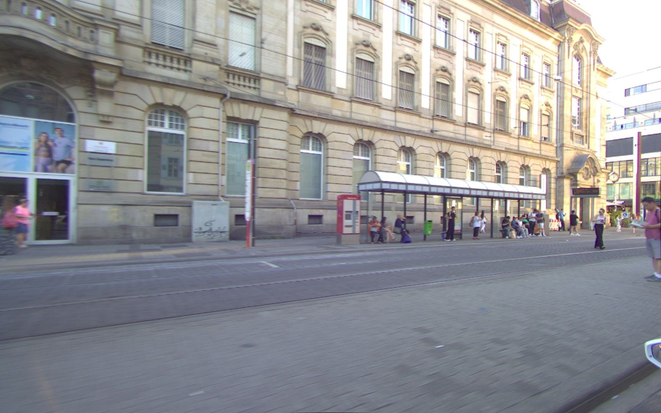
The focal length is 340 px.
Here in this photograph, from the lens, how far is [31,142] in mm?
11988

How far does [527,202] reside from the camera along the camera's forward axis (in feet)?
96.2

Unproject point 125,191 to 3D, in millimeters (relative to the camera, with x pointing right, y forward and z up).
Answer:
(-7987, 13066, 649)

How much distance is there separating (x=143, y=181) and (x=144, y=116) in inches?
101

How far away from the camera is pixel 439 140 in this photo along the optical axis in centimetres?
2345

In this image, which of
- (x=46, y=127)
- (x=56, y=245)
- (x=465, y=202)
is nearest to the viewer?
(x=56, y=245)

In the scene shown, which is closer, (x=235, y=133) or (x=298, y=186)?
(x=235, y=133)

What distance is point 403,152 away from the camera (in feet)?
73.8

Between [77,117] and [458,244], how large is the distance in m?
15.3

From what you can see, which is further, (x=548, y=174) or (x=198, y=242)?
(x=548, y=174)

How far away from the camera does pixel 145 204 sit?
13.2 m

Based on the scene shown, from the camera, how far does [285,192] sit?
17102 mm

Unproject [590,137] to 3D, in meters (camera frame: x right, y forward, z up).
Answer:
(25.93, 34.14, 6.87)

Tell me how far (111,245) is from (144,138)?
4.65 meters

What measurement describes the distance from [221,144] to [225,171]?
51.7 inches

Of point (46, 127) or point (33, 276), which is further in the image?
point (46, 127)

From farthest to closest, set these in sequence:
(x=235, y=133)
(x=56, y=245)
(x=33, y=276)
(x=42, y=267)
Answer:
1. (x=235, y=133)
2. (x=56, y=245)
3. (x=42, y=267)
4. (x=33, y=276)

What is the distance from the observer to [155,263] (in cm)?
827

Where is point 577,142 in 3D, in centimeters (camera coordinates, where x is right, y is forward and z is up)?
(2375, 3296, 621)

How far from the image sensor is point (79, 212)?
39.9ft

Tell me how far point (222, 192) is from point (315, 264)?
8.42 m

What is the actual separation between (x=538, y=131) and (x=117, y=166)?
32017 millimetres

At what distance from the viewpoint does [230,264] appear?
830 centimetres
